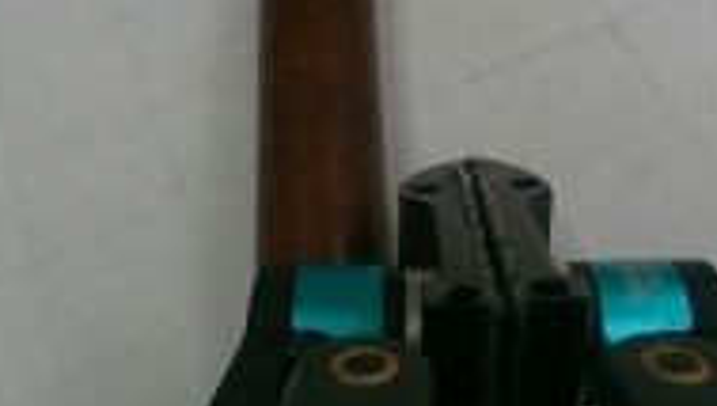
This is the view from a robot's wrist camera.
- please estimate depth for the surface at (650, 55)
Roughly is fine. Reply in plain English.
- Seen from the camera, the surface at (650, 55) lies at a depth of 12 centimetres.
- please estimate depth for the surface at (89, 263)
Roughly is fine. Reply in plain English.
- Seen from the camera, the surface at (89, 263) lies at a depth of 12 centimetres.
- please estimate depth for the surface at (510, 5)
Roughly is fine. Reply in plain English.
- Seen from the camera, the surface at (510, 5) lies at a depth of 13 centimetres.
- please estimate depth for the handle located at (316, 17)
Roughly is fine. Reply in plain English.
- Seen from the camera, the handle located at (316, 17) lies at a depth of 10 centimetres.
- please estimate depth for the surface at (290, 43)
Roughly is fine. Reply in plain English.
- Seen from the camera, the surface at (290, 43) lies at a depth of 10 centimetres.
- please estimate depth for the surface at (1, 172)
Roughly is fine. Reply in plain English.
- Seen from the camera, the surface at (1, 172) lies at a depth of 13 centimetres.
